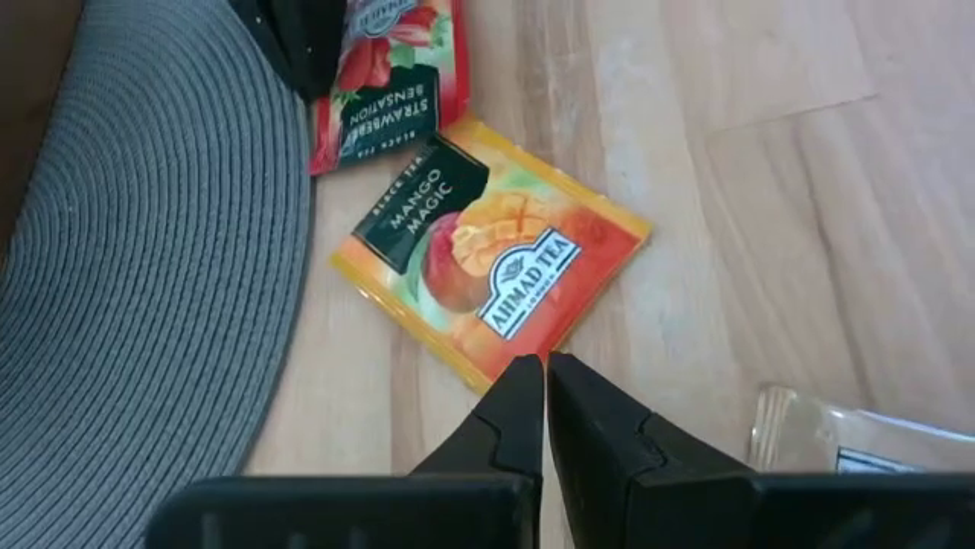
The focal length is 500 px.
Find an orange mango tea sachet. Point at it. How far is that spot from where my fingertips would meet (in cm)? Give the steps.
Where the fingertips would meet: pixel (537, 365), depth ≈ 11.0 cm
Orange mango tea sachet: pixel (485, 250), depth ≈ 14.5 cm
Forward = object depth - fingertip depth = 14.5 - 11.0 = 3.5 cm
Right of the fingertips ≈ -1.2 cm
Down from the fingertips ≈ -2.7 cm
Straight-line distance = sqrt(forward^2 + right^2 + down^2) = sqrt(3.5^2 + (-1.2)^2 + (-2.7)^2) = 4.6 cm
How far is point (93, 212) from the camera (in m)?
0.212
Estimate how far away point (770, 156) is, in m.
0.131
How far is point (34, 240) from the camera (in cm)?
21.9
